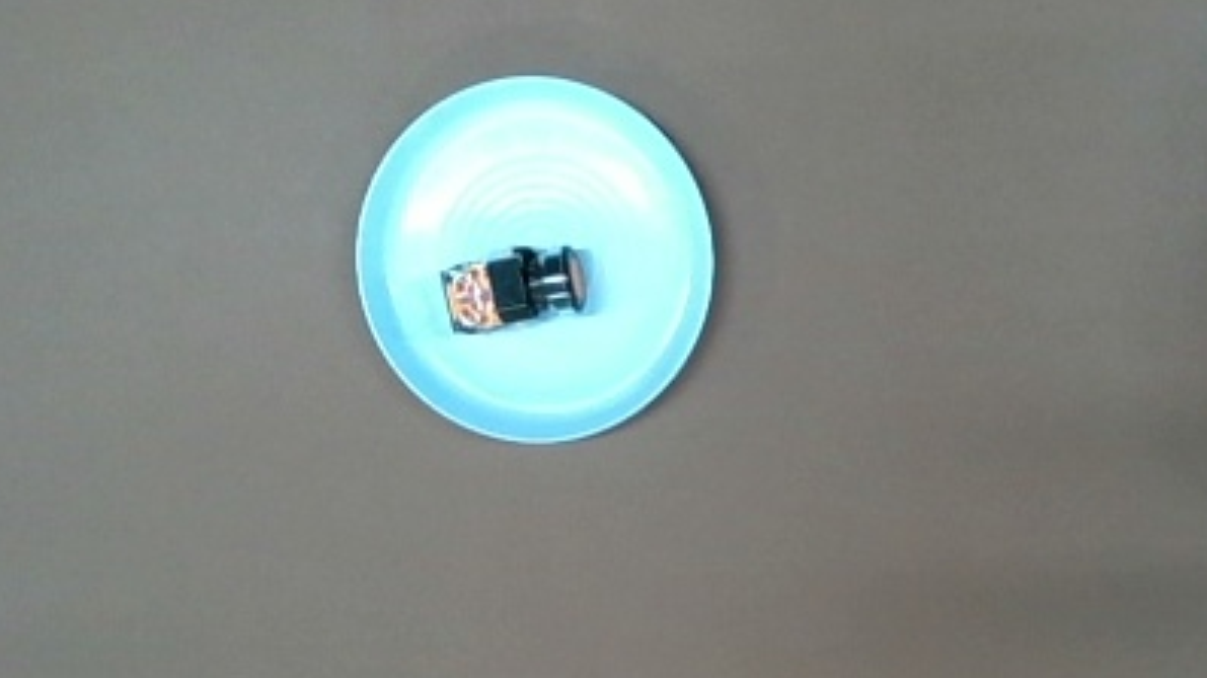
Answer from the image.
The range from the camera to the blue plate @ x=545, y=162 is 60.5 cm.
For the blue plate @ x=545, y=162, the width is 18.5 cm.
